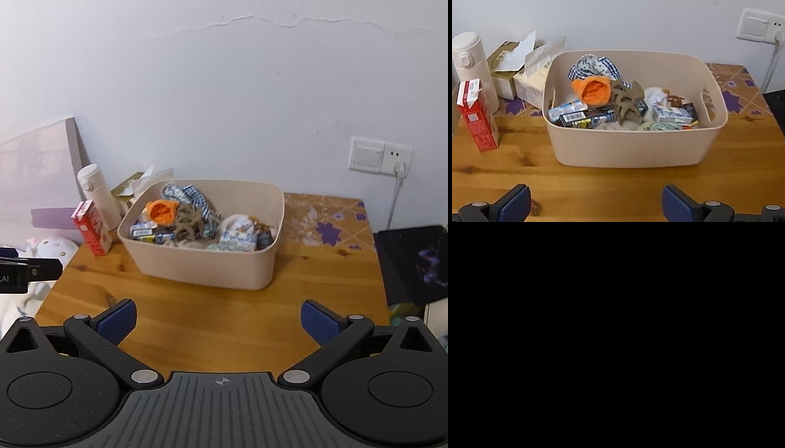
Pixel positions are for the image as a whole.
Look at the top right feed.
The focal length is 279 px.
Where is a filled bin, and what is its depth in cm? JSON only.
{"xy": [634, 148], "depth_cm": 40.9}
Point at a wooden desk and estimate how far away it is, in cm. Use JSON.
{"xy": [598, 177], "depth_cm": 46.6}
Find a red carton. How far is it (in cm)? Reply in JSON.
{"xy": [478, 117], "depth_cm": 43.4}
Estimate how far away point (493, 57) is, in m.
0.580
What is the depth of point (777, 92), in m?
0.713
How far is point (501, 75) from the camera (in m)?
0.545
